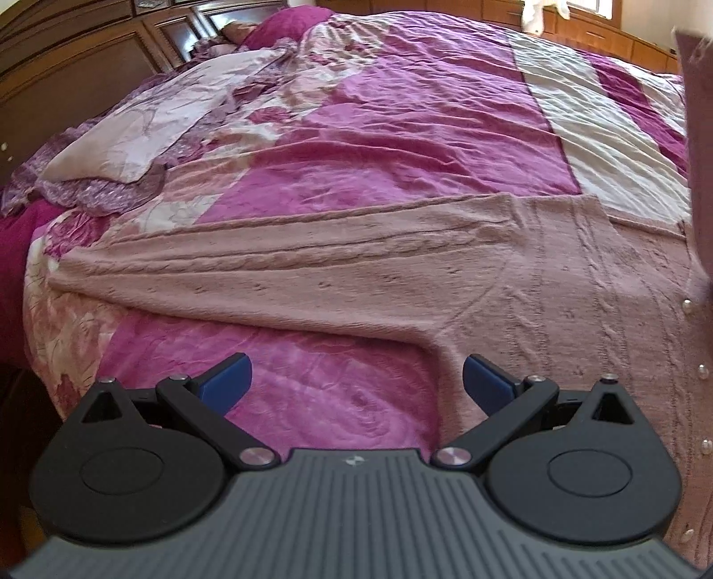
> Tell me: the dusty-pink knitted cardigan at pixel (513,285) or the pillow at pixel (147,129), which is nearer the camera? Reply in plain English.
Of the dusty-pink knitted cardigan at pixel (513,285) and the pillow at pixel (147,129), the one in front from the camera's view is the dusty-pink knitted cardigan.
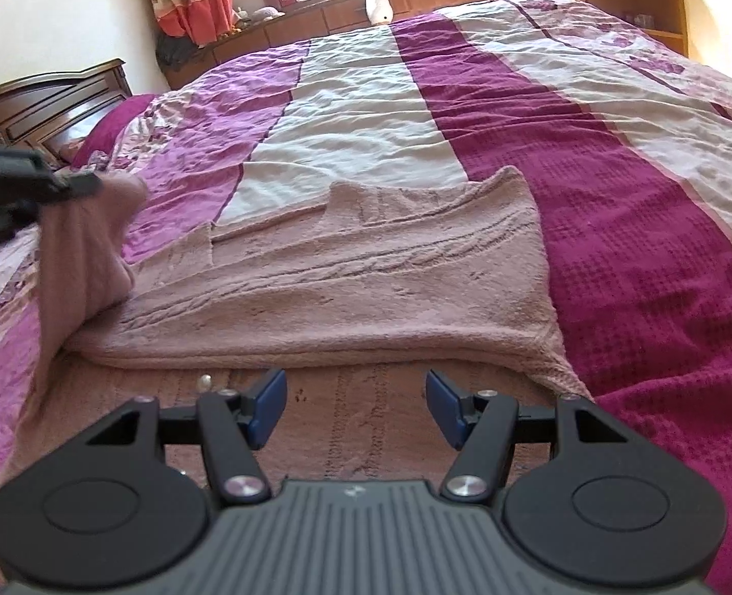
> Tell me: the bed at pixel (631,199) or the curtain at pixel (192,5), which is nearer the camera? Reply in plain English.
Of the bed at pixel (631,199) and the curtain at pixel (192,5), the one in front from the camera's view is the bed.
